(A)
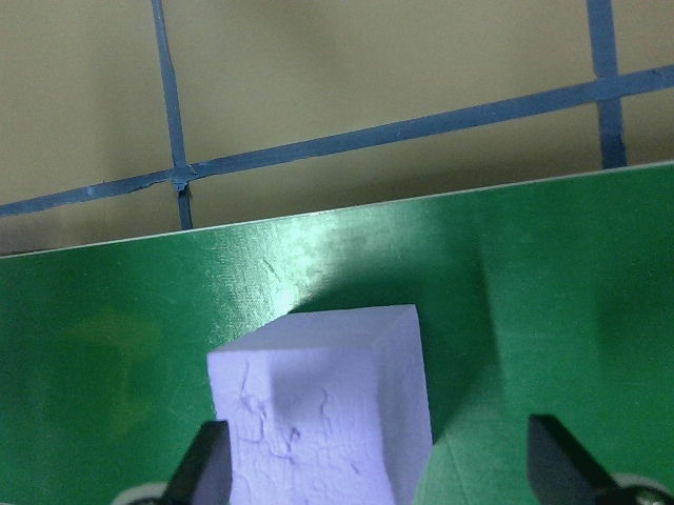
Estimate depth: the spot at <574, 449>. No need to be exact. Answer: The spot at <574, 449> appears at a camera distance of 12 cm.
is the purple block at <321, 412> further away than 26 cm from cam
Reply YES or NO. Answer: NO
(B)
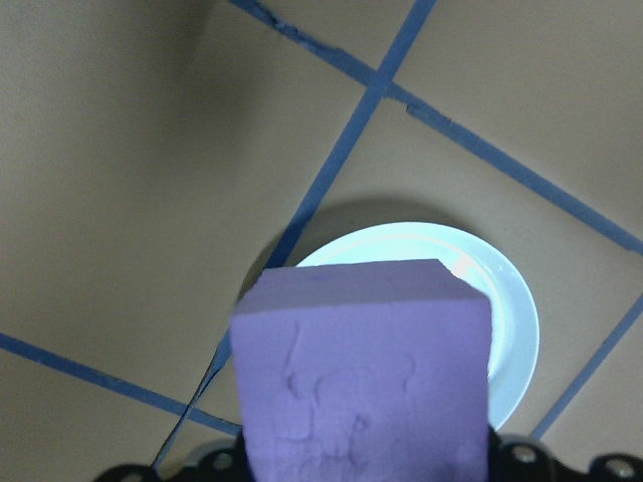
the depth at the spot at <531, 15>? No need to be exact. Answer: In this image, the depth of the spot at <531, 15> is roughly 26 cm.
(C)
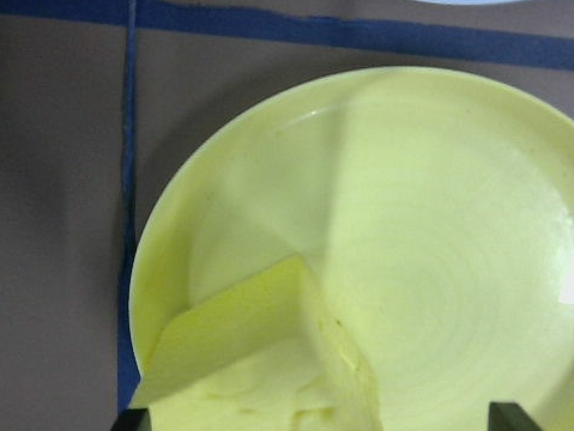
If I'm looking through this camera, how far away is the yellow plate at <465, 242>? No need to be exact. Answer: From where the picture was taken, the yellow plate at <465, 242> is about 23 cm away.
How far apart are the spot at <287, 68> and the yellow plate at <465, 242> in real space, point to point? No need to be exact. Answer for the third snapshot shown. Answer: The estimated distance from the yellow plate at <465, 242> to the spot at <287, 68> is 10 cm.
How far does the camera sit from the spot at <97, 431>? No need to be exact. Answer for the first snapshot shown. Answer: The spot at <97, 431> sits 26 cm from the camera.
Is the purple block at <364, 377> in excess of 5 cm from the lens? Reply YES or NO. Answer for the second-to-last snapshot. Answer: YES
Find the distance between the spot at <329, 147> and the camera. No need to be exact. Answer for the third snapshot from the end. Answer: The camera is separated from the spot at <329, 147> by 27 cm.
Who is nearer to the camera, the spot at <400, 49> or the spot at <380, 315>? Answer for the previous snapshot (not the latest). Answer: Looking at the spot at <400, 49> and the spot at <380, 315>, what sits nearer the lens is the spot at <380, 315>.
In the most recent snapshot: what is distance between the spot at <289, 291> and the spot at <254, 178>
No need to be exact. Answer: Measured in 3D, the distance from the spot at <289, 291> to the spot at <254, 178> is 5 cm.
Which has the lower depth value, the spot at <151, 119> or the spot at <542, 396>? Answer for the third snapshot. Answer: Of the spot at <151, 119> and the spot at <542, 396>, nearest the camera position is the spot at <151, 119>.
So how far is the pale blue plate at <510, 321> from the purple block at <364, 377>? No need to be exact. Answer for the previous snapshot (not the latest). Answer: The purple block at <364, 377> lies at a distance from the pale blue plate at <510, 321> of about 24 cm.
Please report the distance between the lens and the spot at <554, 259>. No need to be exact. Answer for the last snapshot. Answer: The spot at <554, 259> has a depth from the camera of 23 cm.
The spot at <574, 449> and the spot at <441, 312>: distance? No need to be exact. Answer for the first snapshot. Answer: The spot at <574, 449> and the spot at <441, 312> are 8 cm apart.
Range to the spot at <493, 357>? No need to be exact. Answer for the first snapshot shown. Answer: The photo places the spot at <493, 357> at a depth of 19 cm.
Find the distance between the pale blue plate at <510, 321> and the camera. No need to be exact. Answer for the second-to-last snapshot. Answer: Measured from the camera, the pale blue plate at <510, 321> is 31 cm away.
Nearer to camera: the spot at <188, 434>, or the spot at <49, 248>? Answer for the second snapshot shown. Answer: Of the spot at <188, 434> and the spot at <49, 248>, nearest the camera position is the spot at <49, 248>.
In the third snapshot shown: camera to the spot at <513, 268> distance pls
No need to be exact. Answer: Measured from the camera, the spot at <513, 268> is 23 cm away.
